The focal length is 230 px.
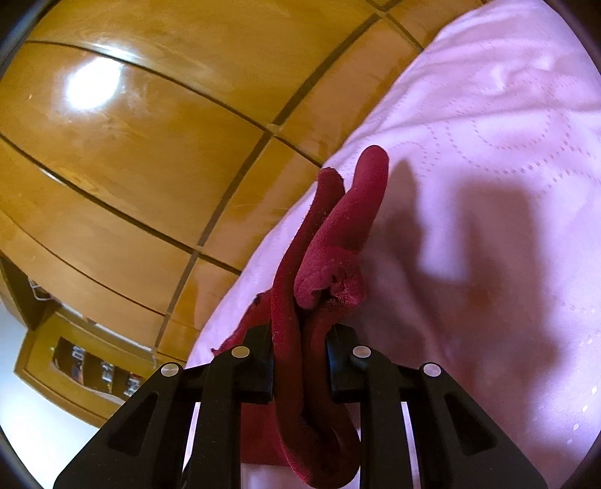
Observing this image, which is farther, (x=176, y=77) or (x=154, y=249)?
(x=154, y=249)

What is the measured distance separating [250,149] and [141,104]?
0.288 m

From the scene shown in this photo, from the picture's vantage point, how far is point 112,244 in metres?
0.537

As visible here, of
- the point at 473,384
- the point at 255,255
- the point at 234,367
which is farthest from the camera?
the point at 255,255

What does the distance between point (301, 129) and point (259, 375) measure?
48.6 centimetres

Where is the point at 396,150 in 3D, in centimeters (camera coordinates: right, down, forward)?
(12.2, -13.0, 26.1)

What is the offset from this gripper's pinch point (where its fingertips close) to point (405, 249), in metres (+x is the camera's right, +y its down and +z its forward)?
(0.087, -0.040, 0.057)

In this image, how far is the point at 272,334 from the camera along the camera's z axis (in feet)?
0.311

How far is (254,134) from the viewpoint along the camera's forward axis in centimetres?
44.7

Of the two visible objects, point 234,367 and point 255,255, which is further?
point 255,255

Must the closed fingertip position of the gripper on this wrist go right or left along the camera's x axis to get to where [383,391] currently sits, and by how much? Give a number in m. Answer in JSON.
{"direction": "right", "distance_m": 0.025}

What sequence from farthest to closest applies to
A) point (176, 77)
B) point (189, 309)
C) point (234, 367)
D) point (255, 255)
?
point (189, 309)
point (255, 255)
point (176, 77)
point (234, 367)

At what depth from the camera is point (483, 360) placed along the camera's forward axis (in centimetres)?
10.0

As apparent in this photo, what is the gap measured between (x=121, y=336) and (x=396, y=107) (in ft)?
4.205

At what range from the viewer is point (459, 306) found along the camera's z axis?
0.130m

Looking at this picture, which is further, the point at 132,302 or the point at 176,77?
the point at 132,302

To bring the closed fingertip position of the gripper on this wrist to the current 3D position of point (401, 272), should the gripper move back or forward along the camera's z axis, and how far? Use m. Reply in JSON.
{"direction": "forward", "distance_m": 0.050}

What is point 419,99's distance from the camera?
26.4cm

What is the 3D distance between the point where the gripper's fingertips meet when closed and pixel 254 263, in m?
0.417

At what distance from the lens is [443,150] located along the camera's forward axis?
19.5 centimetres

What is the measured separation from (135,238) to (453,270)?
707 millimetres

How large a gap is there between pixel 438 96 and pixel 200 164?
19.20 inches

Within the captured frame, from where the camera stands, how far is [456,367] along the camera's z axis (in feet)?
0.372

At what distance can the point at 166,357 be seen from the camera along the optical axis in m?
0.928

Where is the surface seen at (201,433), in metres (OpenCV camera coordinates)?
(-0.027, 0.049, 0.045)

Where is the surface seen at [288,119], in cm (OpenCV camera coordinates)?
(-2.8, -27.9, 43.6)

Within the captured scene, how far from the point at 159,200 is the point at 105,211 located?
0.194 metres
